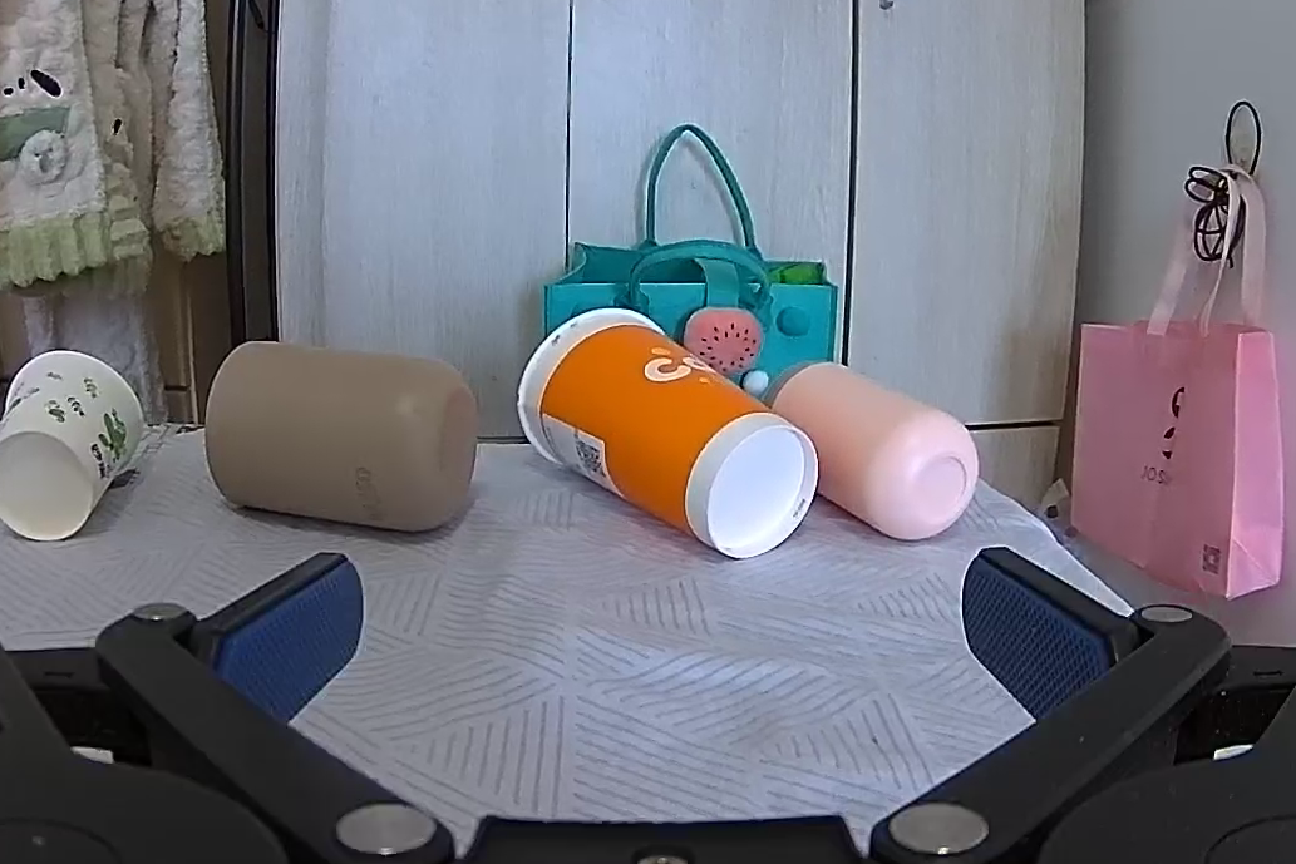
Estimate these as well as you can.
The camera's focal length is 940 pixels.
[request] Name the side of the orange cup at <668, 435> where the pink cup at <881, 454> isn't, right or left.
[reply] left
[request] Would 'it's to the left of the orange cup at <668, 435>' be a correct hint for locating the pink cup at <881, 454> in this photo?
[reply] no
